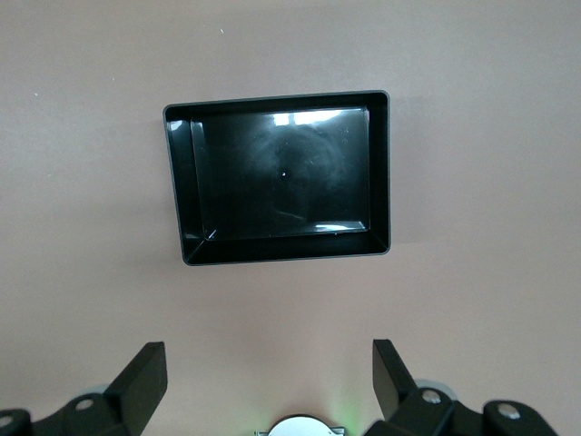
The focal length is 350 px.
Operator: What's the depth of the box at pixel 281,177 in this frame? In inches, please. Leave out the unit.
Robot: 24.3
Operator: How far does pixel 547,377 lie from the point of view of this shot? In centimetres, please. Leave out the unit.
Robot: 69.8
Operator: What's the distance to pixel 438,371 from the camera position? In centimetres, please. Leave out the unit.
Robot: 69.7
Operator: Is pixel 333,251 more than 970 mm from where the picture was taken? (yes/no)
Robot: No.
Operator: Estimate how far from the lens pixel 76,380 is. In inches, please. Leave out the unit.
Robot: 28.0
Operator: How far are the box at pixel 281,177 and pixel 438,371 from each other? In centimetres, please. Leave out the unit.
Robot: 49.5
